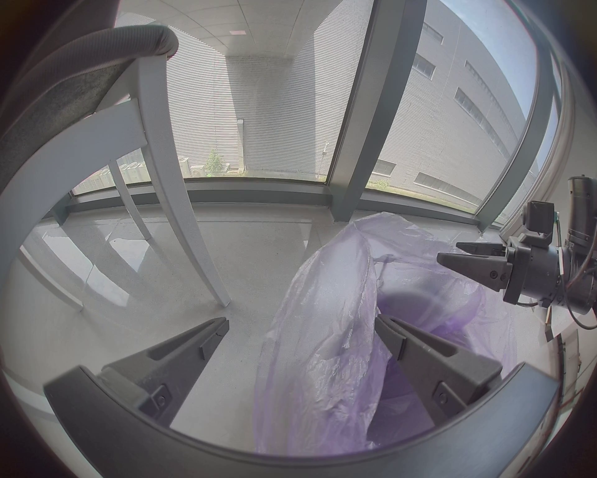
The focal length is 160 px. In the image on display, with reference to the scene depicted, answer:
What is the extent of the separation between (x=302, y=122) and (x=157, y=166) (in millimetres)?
515

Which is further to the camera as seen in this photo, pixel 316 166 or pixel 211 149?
pixel 316 166

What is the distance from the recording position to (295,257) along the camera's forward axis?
18.36 inches

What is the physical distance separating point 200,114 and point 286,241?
1.677 feet

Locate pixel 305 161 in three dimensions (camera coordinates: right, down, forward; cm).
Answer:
(2.9, -29.9, 57.9)

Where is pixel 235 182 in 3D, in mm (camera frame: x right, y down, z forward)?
(-236, -216, 567)

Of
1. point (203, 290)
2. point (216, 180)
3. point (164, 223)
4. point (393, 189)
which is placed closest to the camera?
point (203, 290)

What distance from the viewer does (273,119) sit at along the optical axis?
17.73 inches

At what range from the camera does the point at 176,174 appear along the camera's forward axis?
0.397 feet

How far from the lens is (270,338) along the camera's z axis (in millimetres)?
310

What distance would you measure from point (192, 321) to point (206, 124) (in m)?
0.585

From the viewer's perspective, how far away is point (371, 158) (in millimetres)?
419

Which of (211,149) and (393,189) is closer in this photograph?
(211,149)

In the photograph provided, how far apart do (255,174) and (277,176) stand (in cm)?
8.5

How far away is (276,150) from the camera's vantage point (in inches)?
21.07

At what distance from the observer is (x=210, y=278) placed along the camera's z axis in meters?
0.242

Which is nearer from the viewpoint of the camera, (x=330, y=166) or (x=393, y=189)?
(x=330, y=166)

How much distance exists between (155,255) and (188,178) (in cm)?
33.5

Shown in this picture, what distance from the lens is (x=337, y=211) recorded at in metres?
0.569

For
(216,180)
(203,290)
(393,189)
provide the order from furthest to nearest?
(393,189)
(216,180)
(203,290)

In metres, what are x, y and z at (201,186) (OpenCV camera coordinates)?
(-0.356, -0.199, 0.527)

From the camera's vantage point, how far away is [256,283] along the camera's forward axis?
0.392 meters

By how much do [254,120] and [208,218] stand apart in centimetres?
36.4
